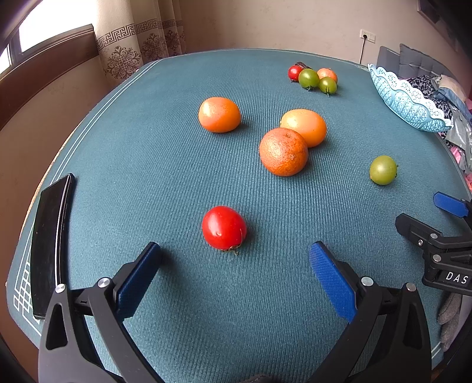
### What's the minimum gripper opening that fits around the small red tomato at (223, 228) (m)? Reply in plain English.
To fit around the small red tomato at (223, 228), the fingers should spread 0.025m.

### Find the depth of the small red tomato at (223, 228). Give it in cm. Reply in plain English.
The small red tomato at (223, 228) has a depth from the camera of 10.1cm.

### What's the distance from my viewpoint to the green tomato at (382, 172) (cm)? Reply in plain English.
From the viewpoint of this photo, the green tomato at (382, 172) is 12.2cm away.

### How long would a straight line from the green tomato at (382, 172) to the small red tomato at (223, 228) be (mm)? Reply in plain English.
The green tomato at (382, 172) and the small red tomato at (223, 228) are 146mm apart.

